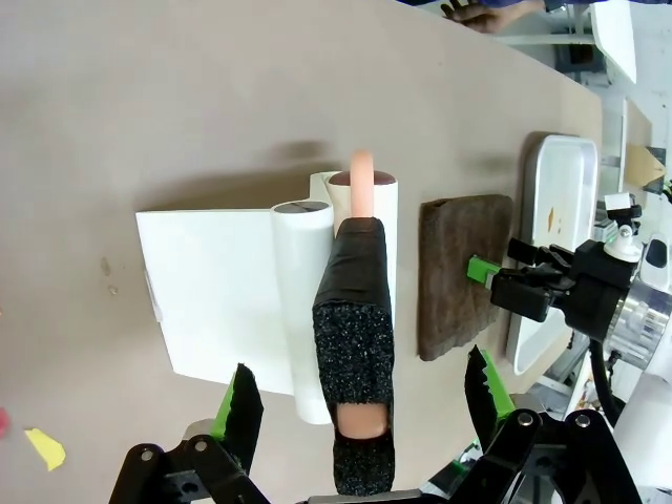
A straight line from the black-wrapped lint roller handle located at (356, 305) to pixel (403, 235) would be 23.6 cm long.
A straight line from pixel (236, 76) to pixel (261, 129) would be 3.7 cm long.
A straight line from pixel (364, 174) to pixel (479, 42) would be 27.9 cm long.
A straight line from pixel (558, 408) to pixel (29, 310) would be 261.7 cm long.
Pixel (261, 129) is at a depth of 21.5 cm.
